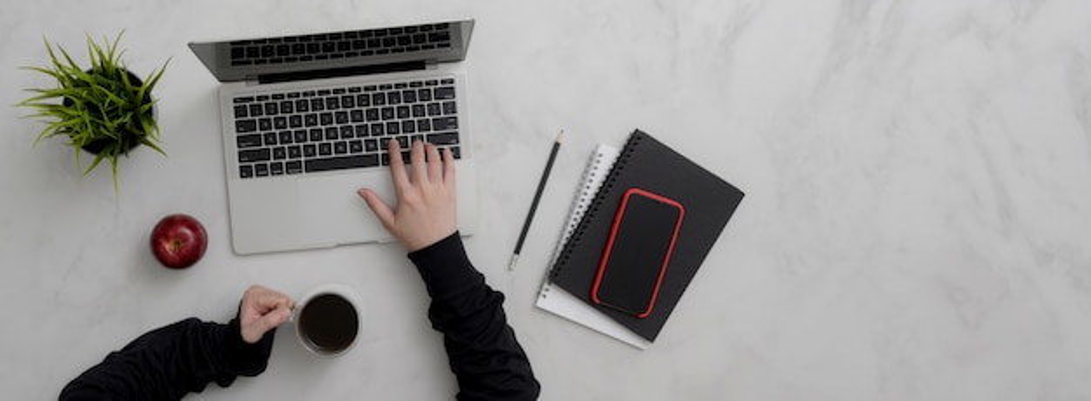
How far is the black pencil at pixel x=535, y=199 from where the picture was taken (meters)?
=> 1.276 m
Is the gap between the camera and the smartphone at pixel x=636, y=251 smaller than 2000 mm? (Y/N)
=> Y
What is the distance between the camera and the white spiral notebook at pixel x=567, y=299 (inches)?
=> 50.5 in
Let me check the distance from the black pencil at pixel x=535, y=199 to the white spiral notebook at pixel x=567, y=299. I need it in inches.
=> 5.1 in
